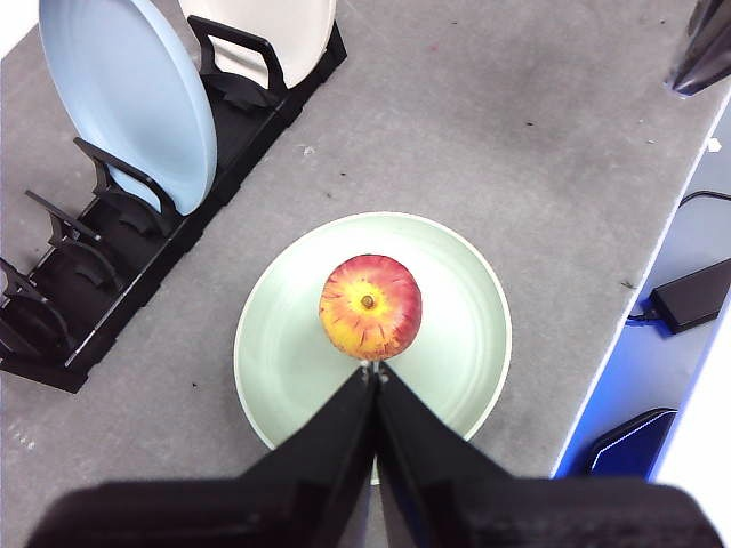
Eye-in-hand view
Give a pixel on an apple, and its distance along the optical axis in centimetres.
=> <371, 307>, 33.1cm
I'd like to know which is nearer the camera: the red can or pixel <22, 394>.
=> can't see any red can
